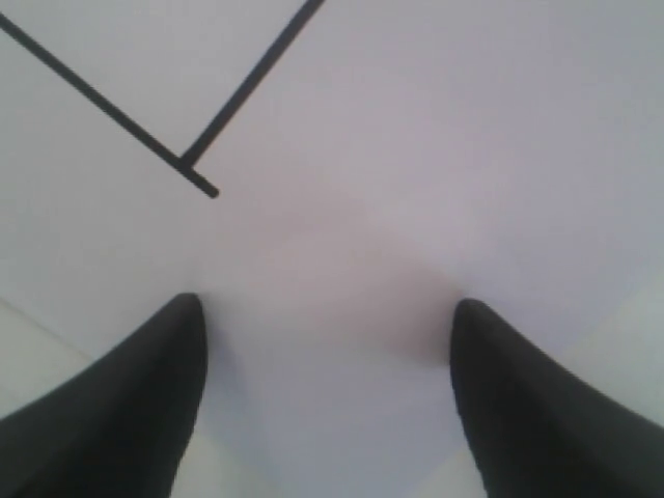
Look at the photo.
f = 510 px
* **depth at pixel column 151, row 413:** 91 mm
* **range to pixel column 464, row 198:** 129 mm
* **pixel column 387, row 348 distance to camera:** 137 mm
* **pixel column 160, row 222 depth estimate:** 130 mm
